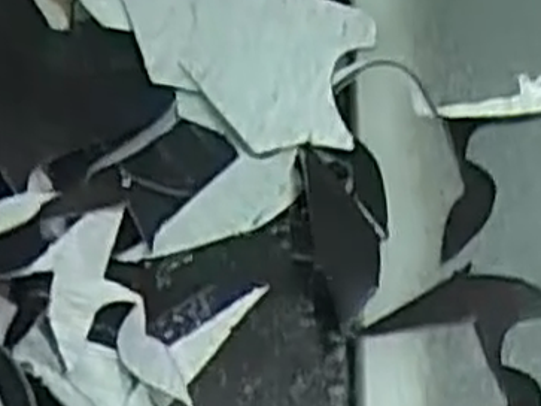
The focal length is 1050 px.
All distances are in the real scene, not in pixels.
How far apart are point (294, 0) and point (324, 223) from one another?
0.127 m

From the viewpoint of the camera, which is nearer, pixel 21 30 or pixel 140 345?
pixel 140 345

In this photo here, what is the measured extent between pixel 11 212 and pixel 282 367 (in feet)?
0.474

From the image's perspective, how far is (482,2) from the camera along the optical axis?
1029mm

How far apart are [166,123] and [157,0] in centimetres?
8.3

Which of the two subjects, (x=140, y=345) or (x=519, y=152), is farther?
(x=519, y=152)

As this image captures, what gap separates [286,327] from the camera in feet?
1.665

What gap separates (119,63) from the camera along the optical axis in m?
0.555

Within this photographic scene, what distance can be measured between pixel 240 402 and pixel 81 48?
19.8 cm

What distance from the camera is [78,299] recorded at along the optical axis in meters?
0.475

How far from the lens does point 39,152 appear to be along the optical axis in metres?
0.502

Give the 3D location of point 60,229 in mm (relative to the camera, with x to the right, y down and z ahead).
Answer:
(-97, 12, 493)

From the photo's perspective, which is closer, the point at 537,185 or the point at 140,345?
the point at 140,345

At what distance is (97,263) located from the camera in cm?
49.5

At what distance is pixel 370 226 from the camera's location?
1.634 feet

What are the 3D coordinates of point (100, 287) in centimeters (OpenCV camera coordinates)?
(-7.7, 3.8, 48.1)

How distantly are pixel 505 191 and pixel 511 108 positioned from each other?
4.9cm

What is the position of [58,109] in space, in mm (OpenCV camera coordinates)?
(-102, -45, 512)

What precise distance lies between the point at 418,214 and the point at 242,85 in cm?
11.4

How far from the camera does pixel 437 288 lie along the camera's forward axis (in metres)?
0.487

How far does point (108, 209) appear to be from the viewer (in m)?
0.506
